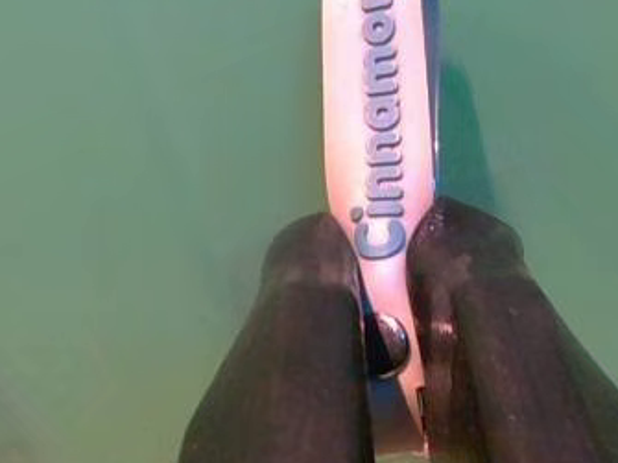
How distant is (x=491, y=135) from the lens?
115 mm

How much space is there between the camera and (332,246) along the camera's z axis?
9.2 centimetres

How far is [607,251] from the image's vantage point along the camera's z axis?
126 mm

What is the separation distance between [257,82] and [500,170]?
0.133 feet

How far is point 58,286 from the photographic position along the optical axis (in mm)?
128

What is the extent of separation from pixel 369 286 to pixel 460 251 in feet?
0.047

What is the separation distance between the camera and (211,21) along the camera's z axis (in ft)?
0.357

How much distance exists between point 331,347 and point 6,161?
72 mm

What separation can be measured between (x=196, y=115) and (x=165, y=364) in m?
0.046

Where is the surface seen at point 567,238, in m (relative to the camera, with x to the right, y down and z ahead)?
(0.043, 0.001, 0.124)

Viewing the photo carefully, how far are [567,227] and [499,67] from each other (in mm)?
31

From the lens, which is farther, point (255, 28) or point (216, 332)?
point (216, 332)

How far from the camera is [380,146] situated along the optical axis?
9.9cm

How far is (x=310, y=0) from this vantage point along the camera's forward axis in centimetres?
10.7

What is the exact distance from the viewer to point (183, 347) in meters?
0.133

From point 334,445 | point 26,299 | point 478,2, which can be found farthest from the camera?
point 26,299

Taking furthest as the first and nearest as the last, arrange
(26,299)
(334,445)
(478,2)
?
(26,299) → (478,2) → (334,445)

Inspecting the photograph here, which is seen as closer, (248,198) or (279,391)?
(279,391)

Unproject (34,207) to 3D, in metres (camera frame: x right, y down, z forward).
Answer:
(-0.045, -0.004, 0.122)

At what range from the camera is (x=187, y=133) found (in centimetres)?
11.6

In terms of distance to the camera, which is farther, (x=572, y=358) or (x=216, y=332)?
(x=216, y=332)

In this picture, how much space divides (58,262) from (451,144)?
67 mm

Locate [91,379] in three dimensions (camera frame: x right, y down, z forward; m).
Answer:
(-0.039, 0.026, 0.136)
